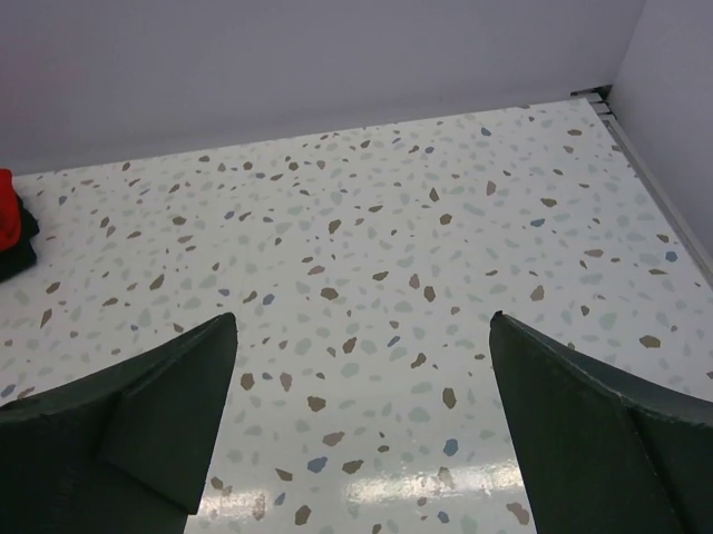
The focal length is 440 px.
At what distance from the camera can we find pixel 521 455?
0.393 ft

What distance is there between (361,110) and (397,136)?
8.3 centimetres

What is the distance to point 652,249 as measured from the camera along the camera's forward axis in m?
0.488

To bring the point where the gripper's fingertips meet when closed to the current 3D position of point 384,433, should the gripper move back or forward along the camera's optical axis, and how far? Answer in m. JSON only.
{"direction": "forward", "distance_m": 0.252}

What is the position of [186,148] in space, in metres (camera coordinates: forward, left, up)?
(0.693, 0.284, 0.199)

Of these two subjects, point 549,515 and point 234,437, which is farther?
point 234,437

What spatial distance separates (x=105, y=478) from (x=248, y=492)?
351mm

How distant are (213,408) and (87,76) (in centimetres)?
67.4

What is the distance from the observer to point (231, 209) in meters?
0.596

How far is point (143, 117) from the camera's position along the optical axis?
668 mm

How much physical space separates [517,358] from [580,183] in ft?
1.687

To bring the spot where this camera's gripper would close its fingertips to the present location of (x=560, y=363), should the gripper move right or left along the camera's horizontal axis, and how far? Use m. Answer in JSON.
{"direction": "right", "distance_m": 0.045}

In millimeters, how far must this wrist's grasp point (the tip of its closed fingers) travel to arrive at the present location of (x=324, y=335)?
325

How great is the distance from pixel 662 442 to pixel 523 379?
5.6 centimetres

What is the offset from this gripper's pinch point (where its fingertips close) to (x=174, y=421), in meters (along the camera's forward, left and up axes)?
(-0.048, 0.043, -0.017)

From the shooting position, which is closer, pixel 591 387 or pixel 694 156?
pixel 591 387

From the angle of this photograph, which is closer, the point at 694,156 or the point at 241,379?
the point at 241,379

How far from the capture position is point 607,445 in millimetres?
77

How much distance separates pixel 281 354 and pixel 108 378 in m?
0.376

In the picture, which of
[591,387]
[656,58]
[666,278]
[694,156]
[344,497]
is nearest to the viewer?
[591,387]

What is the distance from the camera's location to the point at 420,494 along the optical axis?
0.369 metres

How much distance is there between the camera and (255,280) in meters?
0.520

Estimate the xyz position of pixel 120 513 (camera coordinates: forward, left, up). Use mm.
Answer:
(80, 45, -45)

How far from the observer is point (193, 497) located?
0.113 meters

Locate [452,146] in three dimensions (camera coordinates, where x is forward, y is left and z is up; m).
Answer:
(0.625, -0.125, 0.182)

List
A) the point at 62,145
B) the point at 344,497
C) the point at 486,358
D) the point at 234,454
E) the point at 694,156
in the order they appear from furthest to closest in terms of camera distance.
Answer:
the point at 62,145 > the point at 694,156 > the point at 486,358 > the point at 234,454 > the point at 344,497

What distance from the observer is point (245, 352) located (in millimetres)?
466
